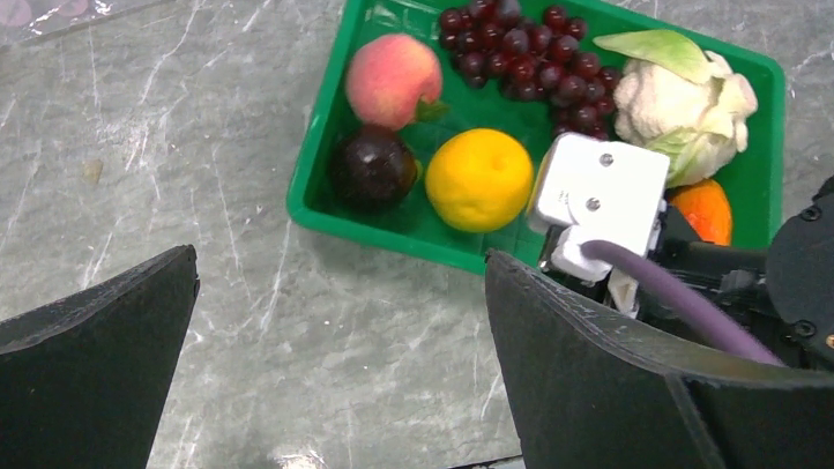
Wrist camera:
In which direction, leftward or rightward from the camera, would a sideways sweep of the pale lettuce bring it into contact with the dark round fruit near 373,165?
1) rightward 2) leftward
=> 2) leftward
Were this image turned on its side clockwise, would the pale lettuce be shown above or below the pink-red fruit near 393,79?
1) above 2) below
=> 2) below
